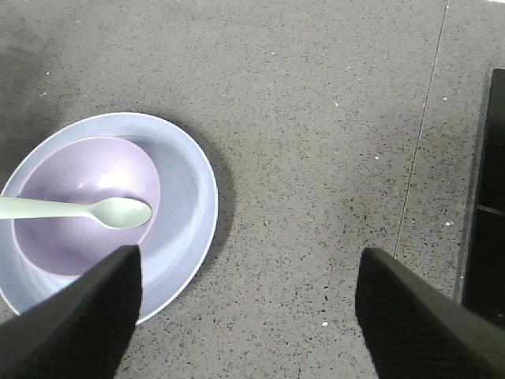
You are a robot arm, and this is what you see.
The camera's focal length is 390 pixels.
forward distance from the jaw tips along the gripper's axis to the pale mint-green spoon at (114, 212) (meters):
0.238
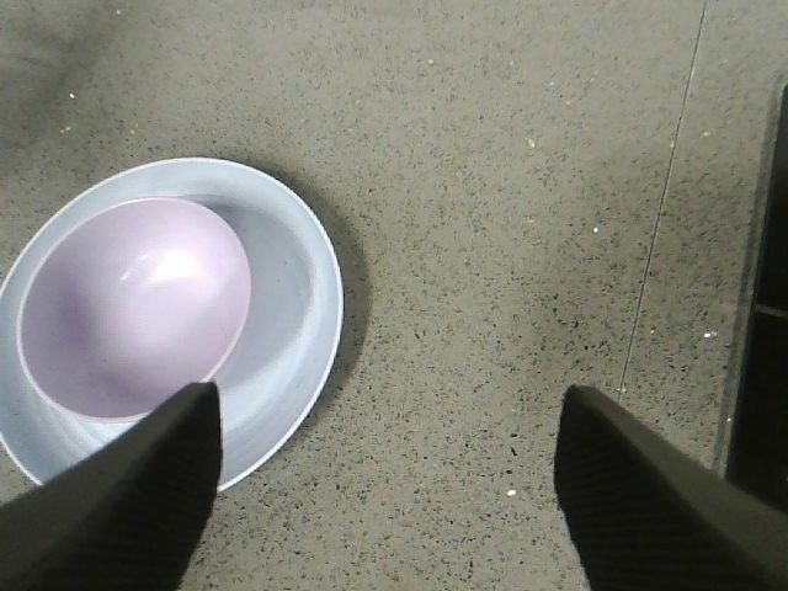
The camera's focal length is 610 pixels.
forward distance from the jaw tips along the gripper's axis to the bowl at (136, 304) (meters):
0.263
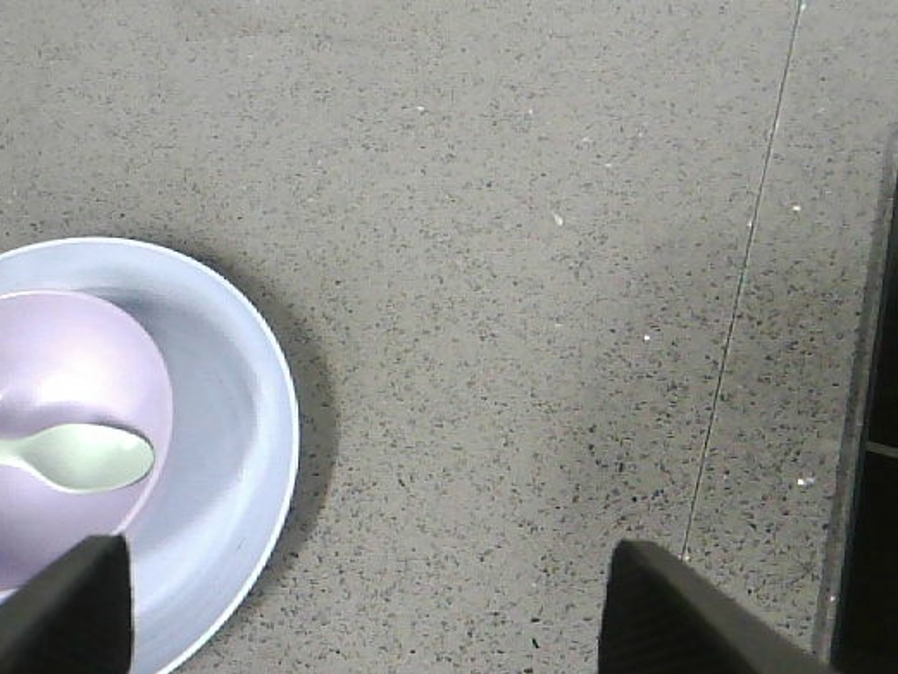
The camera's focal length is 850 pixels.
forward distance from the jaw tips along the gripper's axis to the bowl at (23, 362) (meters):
0.271
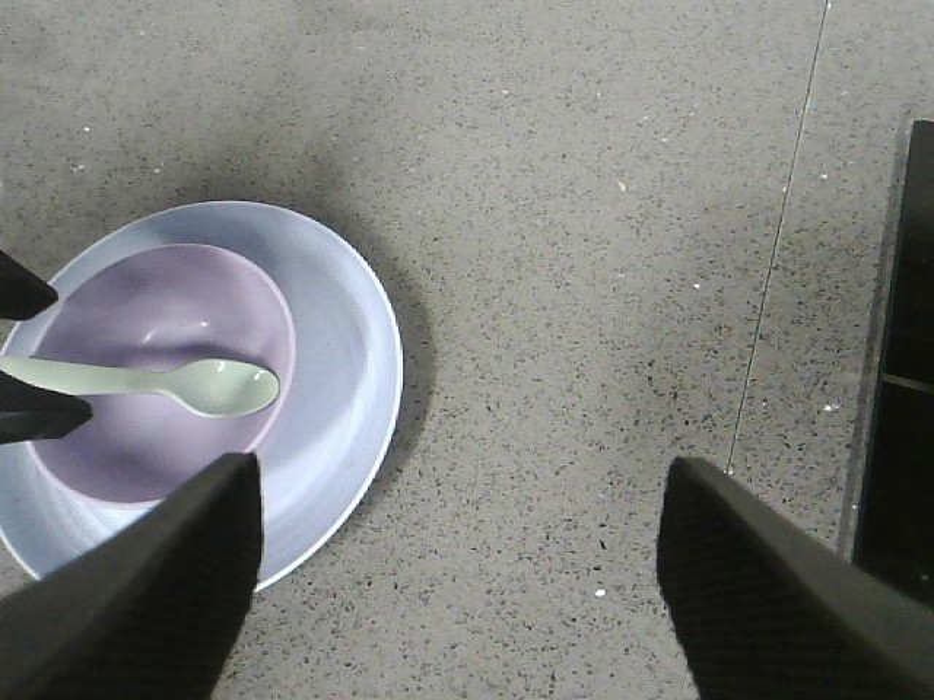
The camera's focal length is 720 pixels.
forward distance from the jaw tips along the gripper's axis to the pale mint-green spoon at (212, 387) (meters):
0.239
